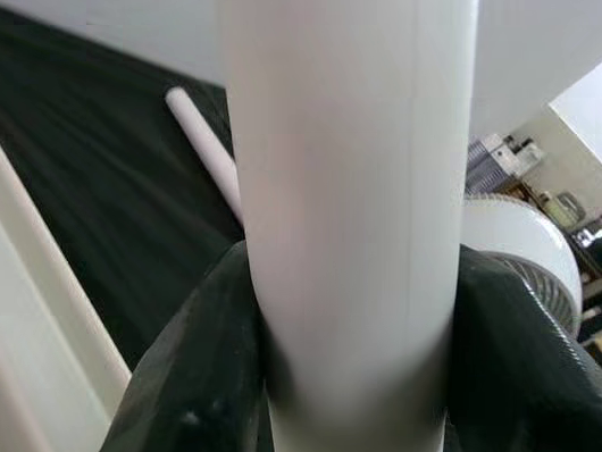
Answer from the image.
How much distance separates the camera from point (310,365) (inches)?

3 inches

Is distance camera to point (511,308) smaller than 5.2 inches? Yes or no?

yes

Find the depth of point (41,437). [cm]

22 centimeters

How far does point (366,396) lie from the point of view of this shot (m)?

0.07 meters

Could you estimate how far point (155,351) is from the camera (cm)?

6 centimeters

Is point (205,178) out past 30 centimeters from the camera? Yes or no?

yes

